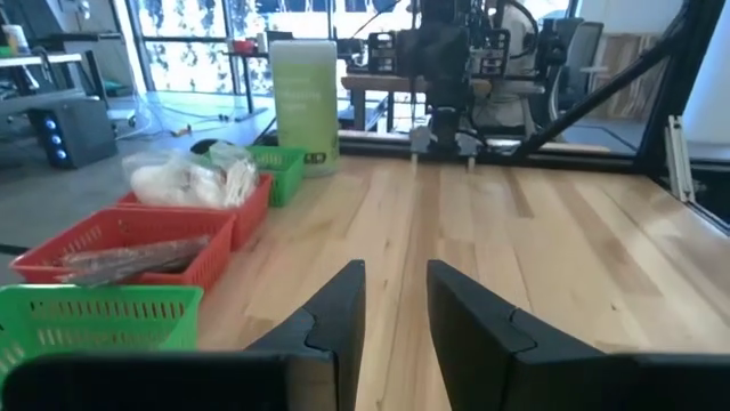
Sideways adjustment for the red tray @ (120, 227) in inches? left 11.0
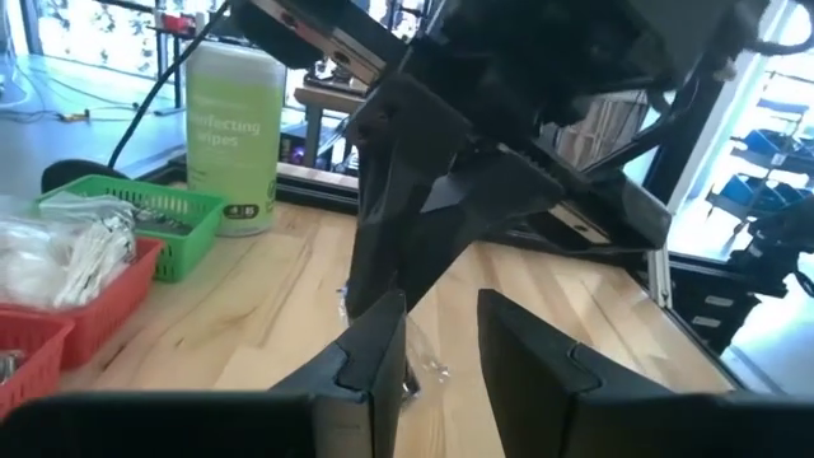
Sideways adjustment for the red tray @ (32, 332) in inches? left 9.7
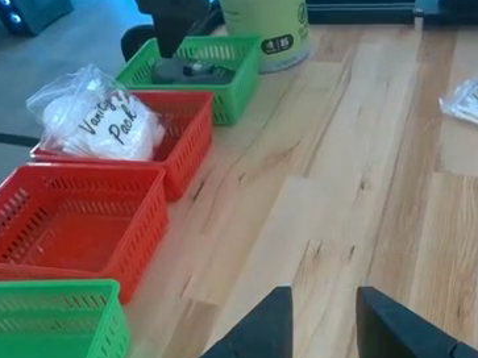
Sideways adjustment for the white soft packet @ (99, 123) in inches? left 7.6
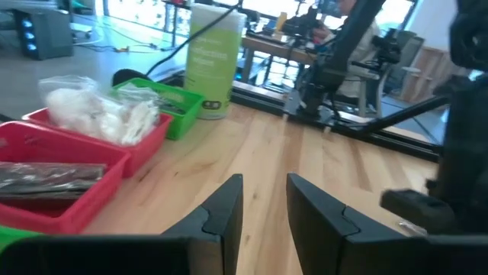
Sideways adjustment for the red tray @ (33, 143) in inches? left 10.6
